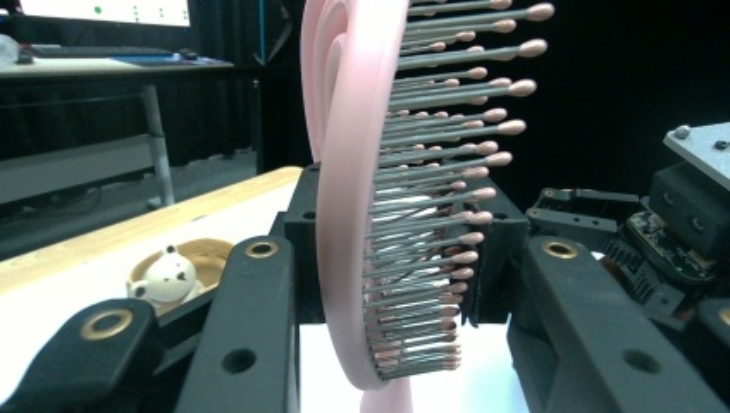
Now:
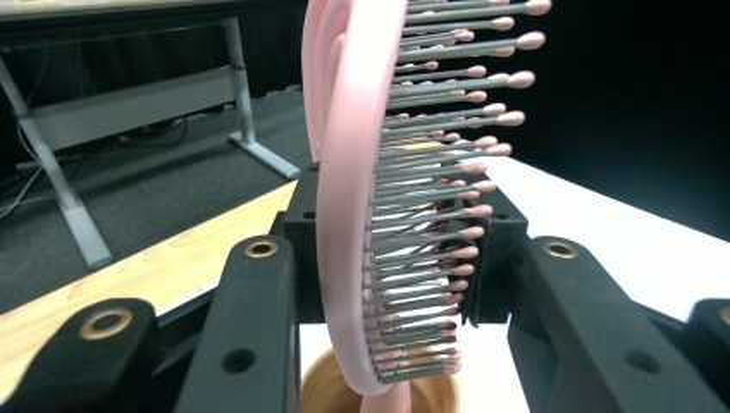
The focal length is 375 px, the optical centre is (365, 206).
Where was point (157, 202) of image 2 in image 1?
hidden
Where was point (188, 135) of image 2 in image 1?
[102, 203]
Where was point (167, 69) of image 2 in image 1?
[81, 138]
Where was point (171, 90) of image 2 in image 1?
[84, 156]
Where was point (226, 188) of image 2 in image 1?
hidden
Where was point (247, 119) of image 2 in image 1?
[165, 184]
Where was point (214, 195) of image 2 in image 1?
hidden
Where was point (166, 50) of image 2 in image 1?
[80, 120]
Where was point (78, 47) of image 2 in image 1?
out of view
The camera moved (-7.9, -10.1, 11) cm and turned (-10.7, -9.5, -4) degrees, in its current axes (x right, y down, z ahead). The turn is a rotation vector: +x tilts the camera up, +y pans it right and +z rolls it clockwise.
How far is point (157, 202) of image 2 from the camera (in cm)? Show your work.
Same point in image 1: hidden, so can't triangulate
Depth by eye ≈ 147.1 cm
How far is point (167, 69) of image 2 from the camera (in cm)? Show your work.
Same point in image 1: (81, 138)
Lens distortion: small
With the camera's turn undone = (81, 138) rotated by (10.7, 9.5, 4) degrees = (164, 56)
Disparity in y = 56 - 69 = -13 px
Pixels from centre = 56 - 206 = -150 px
Depth = (focal length · move down - pixels from centre · move ahead) / disparity = (375 · (-10.1) - (-150) · 11) / (-13) = (-3787.5 - (-1650)) / (-13) = -2137.5 / (-13) = 164.4 cm
